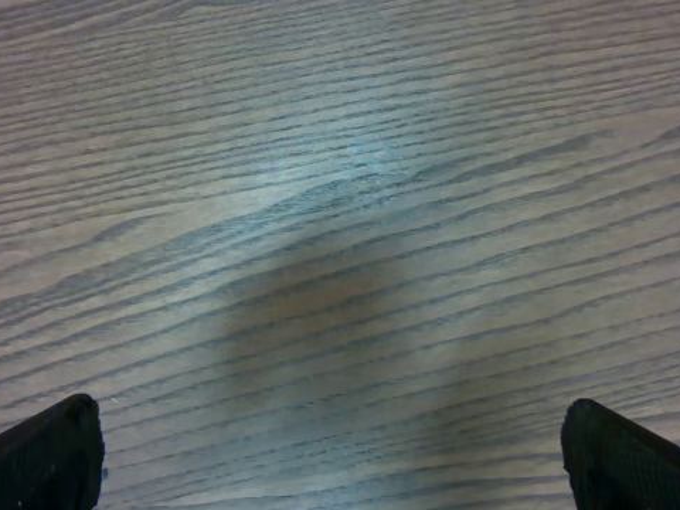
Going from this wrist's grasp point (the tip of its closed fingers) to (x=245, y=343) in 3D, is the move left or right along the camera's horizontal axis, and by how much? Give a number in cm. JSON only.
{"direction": "left", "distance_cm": 4.0}

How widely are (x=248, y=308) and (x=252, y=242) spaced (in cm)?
2.7

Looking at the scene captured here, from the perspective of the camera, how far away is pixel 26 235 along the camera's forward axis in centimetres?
19.1

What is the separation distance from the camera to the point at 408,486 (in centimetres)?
19.3

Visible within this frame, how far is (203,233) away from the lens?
0.627 ft

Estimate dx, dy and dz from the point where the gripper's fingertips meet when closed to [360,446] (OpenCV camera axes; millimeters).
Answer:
(8, 46, 98)

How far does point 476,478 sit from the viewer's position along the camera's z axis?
193mm

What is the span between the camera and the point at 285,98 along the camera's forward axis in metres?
0.190

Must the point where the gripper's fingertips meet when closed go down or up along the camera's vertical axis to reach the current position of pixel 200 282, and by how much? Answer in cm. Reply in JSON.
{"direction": "up", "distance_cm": 2.3}

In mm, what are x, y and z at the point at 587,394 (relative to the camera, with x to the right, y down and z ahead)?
(104, 59, 192)

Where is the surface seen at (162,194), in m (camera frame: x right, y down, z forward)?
(-0.074, -0.025, 0.191)

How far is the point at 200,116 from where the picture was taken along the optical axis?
0.625 ft

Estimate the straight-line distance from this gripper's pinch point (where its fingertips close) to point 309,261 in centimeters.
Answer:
10.2

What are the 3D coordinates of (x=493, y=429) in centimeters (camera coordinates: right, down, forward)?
(6.5, 7.4, 19.2)

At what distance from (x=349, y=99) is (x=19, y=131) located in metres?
0.138

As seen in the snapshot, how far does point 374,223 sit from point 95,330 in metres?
0.125

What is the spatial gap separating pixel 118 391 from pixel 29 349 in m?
0.041

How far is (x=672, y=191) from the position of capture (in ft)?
0.625

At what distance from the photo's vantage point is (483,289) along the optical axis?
0.191 m

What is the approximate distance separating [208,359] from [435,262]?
10.3 centimetres

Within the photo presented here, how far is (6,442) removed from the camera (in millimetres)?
71

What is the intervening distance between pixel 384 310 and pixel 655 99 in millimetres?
144
